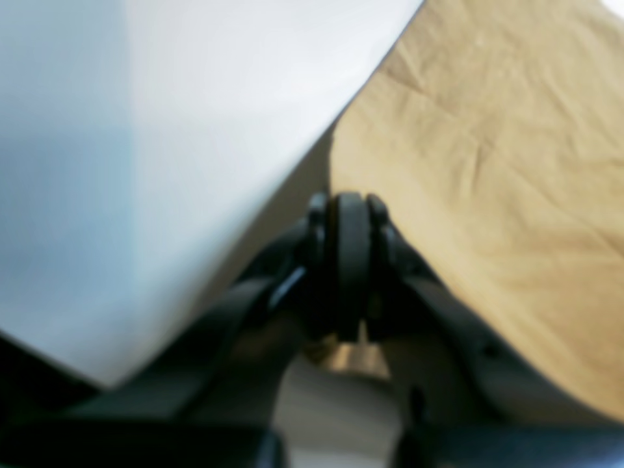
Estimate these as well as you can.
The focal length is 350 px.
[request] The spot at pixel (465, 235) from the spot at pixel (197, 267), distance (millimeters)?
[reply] 162
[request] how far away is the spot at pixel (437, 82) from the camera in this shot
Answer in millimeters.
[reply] 233
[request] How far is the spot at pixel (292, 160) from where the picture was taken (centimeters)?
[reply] 20.2
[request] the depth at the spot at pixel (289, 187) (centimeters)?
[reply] 20.0
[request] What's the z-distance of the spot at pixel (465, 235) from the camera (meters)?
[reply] 0.222
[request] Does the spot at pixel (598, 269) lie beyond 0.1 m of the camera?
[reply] Yes
